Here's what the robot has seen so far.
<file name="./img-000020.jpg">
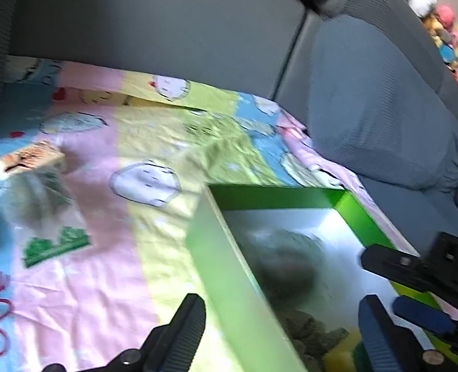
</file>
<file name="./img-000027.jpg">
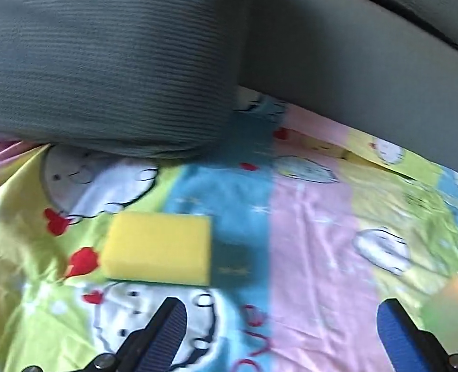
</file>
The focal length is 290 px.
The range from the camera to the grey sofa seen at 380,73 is 47.5 cm.
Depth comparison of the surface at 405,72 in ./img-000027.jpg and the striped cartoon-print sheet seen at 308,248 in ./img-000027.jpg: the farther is the surface at 405,72 in ./img-000027.jpg.
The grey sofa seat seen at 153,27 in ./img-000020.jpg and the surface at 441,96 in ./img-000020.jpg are 112.1 cm apart.
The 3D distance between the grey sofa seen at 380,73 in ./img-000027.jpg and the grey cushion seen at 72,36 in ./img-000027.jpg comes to 51.1 cm.
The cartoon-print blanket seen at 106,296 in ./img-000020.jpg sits 20.7 cm from the camera.
